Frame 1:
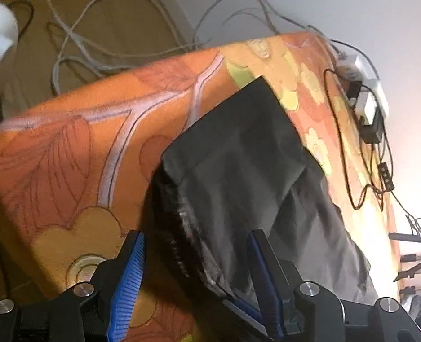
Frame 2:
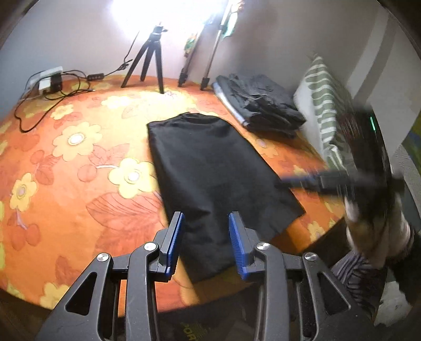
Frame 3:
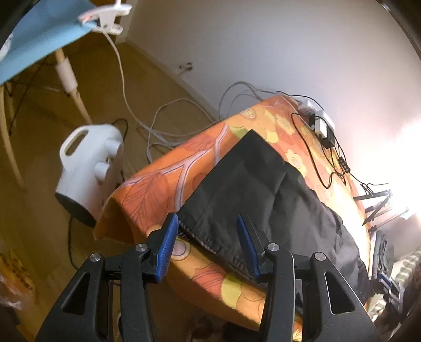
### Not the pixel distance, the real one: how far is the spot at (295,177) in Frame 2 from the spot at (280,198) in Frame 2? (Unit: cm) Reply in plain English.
The spot at (295,177) in Frame 2 and the spot at (280,198) in Frame 2 sit about 4.7 cm from each other.

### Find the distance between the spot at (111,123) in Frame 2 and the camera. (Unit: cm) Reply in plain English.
The camera is separated from the spot at (111,123) in Frame 2 by 25.5 cm.

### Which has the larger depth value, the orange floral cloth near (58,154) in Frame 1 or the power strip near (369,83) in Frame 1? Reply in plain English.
Given the orange floral cloth near (58,154) in Frame 1 and the power strip near (369,83) in Frame 1, the farther one from the lens is the power strip.

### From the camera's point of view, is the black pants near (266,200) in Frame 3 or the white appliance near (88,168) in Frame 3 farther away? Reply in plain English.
Ranking the white appliance near (88,168) in Frame 3 and the black pants near (266,200) in Frame 3 by depth, the farther comes out as the white appliance.

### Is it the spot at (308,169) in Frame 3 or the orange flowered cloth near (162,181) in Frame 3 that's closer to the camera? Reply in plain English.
Looking at the spot at (308,169) in Frame 3 and the orange flowered cloth near (162,181) in Frame 3, what sits nearer the lens is the orange flowered cloth near (162,181) in Frame 3.

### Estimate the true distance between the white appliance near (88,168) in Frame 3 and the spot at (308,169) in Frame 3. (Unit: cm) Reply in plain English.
Measured point to point, the white appliance near (88,168) in Frame 3 and the spot at (308,169) in Frame 3 are 42.4 cm apart.

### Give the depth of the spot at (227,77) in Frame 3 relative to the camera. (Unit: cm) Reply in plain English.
The distance from the camera to the spot at (227,77) in Frame 3 is 61.5 cm.

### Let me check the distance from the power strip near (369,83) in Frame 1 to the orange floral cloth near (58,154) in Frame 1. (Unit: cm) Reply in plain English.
A straight line from the power strip near (369,83) in Frame 1 to the orange floral cloth near (58,154) in Frame 1 would be 52.7 cm long.

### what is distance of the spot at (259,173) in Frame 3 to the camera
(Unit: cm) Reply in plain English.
The picture puts the spot at (259,173) in Frame 3 at a depth of 20.8 cm.

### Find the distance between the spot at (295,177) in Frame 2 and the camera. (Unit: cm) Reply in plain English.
The distance from the camera to the spot at (295,177) in Frame 2 is 17.0 cm.

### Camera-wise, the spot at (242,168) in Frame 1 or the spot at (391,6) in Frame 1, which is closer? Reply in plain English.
Between the spot at (242,168) in Frame 1 and the spot at (391,6) in Frame 1, the lens is nearest to the spot at (242,168) in Frame 1.

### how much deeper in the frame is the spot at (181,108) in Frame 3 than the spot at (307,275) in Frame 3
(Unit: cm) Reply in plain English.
The spot at (181,108) in Frame 3 sits deeper in the scene than the spot at (307,275) in Frame 3, by 64.2 cm.

